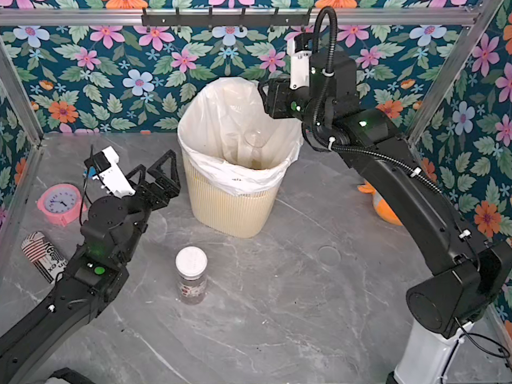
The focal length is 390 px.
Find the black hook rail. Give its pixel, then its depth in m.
(178, 19), 0.945 m
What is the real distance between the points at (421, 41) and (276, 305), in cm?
76.3
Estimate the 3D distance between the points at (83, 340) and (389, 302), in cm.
68.3
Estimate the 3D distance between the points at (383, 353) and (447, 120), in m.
0.67
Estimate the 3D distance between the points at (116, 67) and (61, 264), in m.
0.53
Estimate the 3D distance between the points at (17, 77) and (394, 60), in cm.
103.7
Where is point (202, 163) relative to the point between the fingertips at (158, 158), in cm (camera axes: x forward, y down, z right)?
2.5, 1.0, 8.3
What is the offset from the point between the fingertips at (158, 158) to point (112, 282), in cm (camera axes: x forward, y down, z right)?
-16.0, 19.2, -5.1
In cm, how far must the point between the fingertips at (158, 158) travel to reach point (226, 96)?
27.4
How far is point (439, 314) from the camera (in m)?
0.49
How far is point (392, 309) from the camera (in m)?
0.89
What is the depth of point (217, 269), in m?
0.95
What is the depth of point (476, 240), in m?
0.48
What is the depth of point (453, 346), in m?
0.55
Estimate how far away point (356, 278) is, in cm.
93.8
